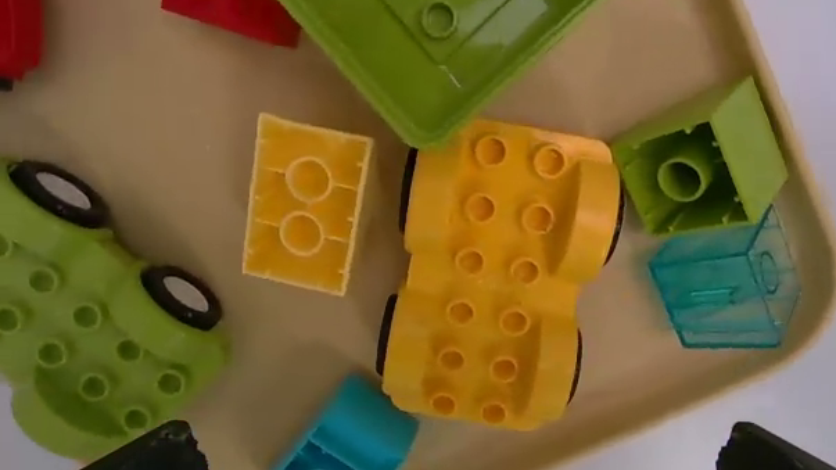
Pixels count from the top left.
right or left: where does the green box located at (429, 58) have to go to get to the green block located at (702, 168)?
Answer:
right
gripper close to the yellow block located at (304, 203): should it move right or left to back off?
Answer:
right
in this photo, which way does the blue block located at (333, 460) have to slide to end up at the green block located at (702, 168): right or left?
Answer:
right
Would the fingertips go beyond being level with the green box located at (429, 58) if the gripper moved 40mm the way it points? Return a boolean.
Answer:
false
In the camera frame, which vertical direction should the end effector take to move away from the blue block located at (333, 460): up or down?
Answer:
up
